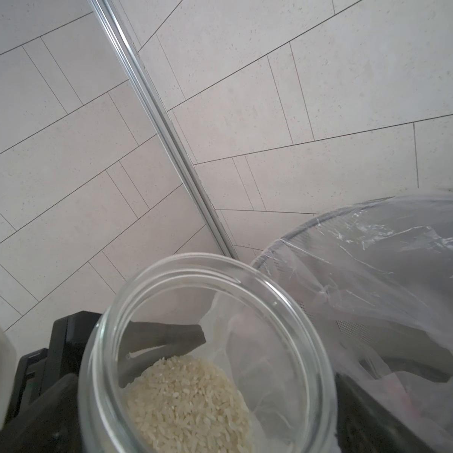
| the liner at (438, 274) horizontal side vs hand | right |
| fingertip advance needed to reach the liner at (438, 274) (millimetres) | 143 |
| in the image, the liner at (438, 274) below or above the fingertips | above |
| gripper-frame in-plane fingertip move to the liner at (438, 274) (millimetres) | 226 right, then 48 down |
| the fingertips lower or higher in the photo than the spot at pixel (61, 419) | higher |
